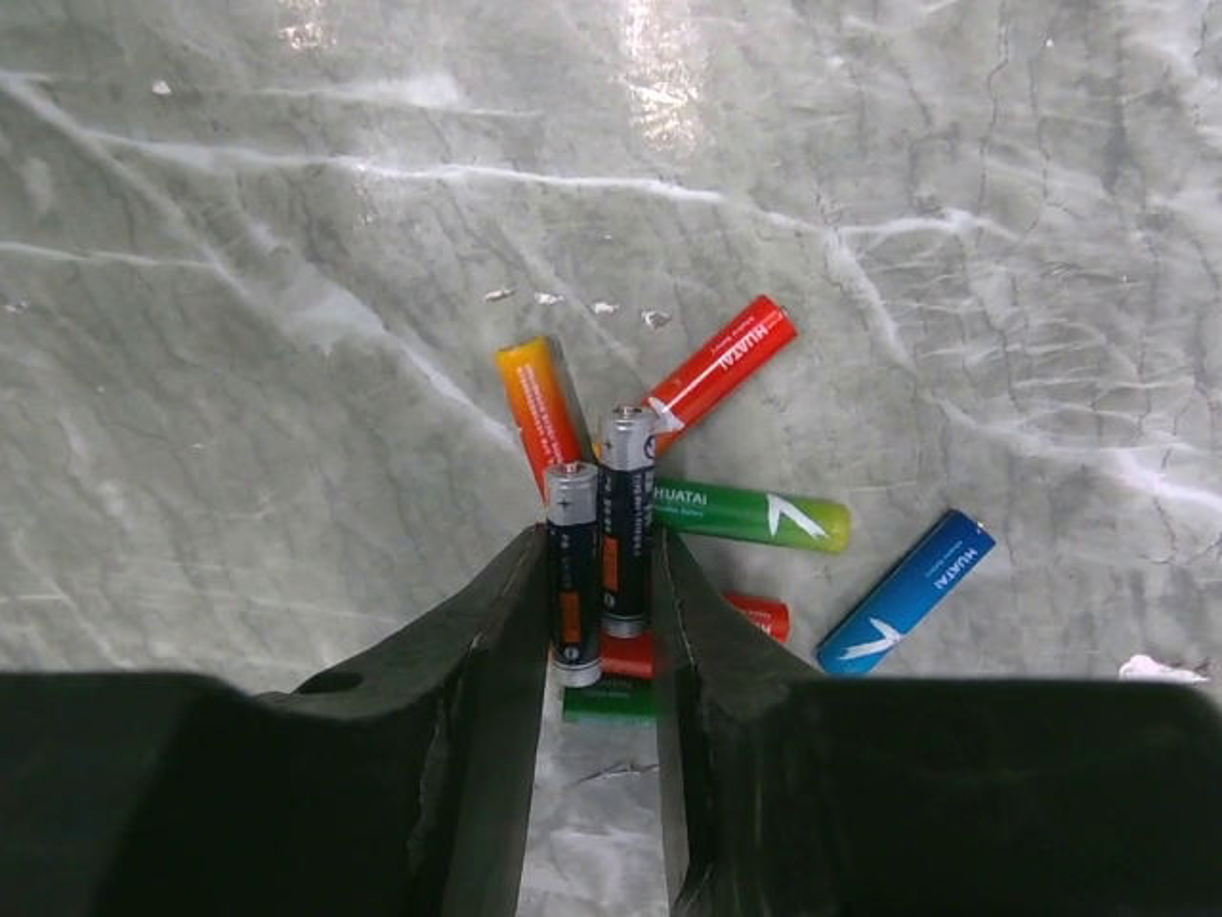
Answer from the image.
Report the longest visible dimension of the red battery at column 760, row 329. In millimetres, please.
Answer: 30
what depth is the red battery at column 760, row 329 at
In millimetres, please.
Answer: 135
